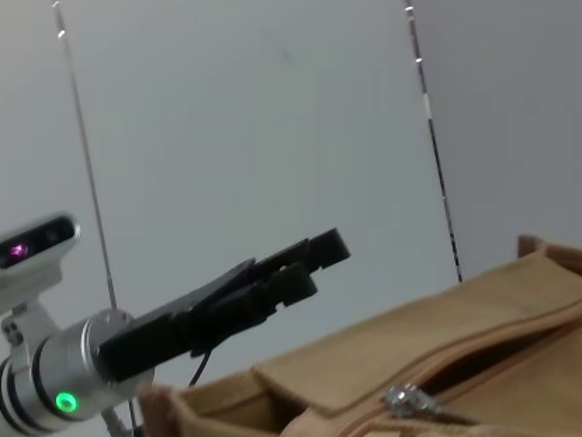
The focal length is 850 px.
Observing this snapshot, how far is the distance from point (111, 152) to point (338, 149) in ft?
0.826

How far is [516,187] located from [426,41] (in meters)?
0.204

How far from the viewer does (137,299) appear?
0.871m

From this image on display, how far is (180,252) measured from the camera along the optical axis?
888 millimetres

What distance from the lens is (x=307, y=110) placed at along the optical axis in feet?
3.079

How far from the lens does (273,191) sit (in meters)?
0.924

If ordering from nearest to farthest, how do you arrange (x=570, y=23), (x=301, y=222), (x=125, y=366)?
(x=125, y=366)
(x=570, y=23)
(x=301, y=222)

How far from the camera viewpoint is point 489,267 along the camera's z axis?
0.952 m

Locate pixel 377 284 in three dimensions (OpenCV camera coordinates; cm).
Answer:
(9.7, 7.4, 96.3)

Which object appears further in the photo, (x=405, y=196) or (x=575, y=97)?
(x=405, y=196)

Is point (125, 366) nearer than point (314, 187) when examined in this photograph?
Yes

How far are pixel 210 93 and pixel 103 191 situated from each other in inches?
6.09

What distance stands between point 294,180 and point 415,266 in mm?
175

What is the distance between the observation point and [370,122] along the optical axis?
3.164 ft

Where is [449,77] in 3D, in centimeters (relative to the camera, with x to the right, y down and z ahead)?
(17.6, -15.7, 95.1)

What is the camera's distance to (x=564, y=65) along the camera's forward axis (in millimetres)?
807

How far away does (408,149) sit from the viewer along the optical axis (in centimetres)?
98.0

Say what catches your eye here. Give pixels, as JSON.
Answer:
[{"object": "bag", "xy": [481, 336]}]
